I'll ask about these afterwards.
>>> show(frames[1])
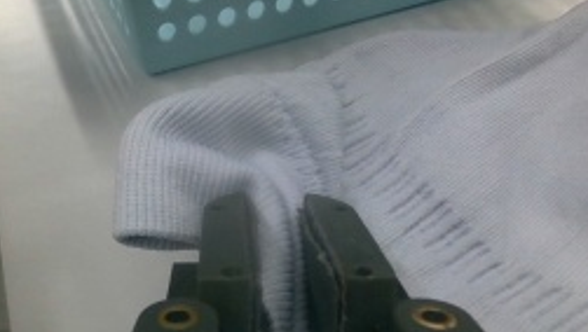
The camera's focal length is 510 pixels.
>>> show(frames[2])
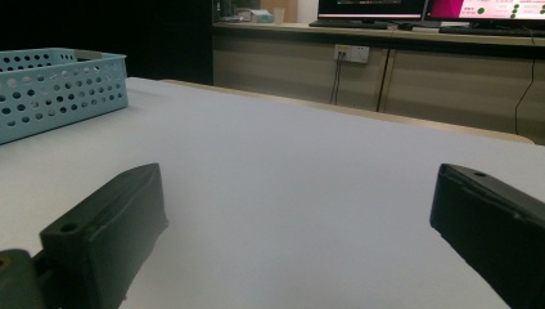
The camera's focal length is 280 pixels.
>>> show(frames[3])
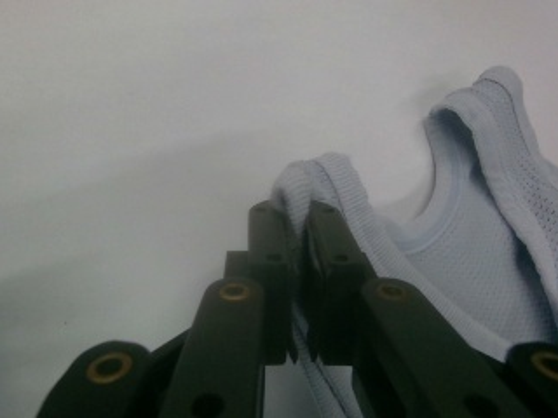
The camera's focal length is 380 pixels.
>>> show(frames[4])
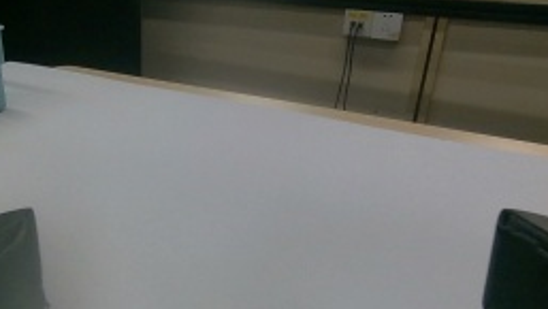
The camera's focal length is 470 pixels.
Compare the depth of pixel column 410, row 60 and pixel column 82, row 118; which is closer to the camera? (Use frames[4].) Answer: Pixel column 82, row 118
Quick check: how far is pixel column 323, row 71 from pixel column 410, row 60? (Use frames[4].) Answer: ~27.1 cm
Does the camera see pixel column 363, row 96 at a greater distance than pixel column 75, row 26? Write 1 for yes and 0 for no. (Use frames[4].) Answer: 1
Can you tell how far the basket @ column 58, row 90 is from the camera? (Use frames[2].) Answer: ~37.3 cm
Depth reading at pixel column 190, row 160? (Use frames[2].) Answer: ~31.3 cm
